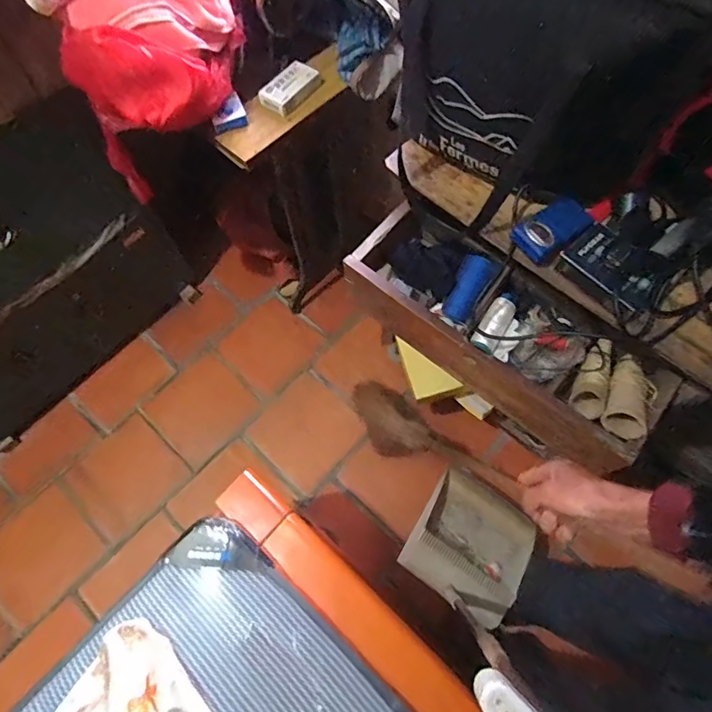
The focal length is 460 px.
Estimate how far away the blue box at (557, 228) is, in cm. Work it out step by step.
Endpoints: (523, 254), (580, 204)
Real span ≈ 11.2 cm
Apparent span = √((580 - 523)² + (254 - 204)²) = 76 px
Depth = focal length · real span / apparent span = 460 · 11.2 / 76 = 67.8 cm
